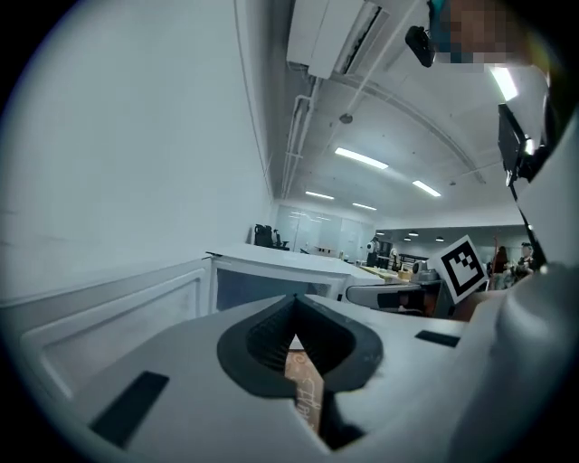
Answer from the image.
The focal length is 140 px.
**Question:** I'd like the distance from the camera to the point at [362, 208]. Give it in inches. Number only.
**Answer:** 199.0

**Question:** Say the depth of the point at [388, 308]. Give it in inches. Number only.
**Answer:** 5.5

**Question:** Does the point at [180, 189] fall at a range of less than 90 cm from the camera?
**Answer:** yes

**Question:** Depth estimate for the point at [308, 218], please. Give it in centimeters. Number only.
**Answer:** 490.2

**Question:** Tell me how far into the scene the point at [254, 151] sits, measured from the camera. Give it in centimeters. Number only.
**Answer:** 155.3

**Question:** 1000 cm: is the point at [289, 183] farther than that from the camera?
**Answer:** no

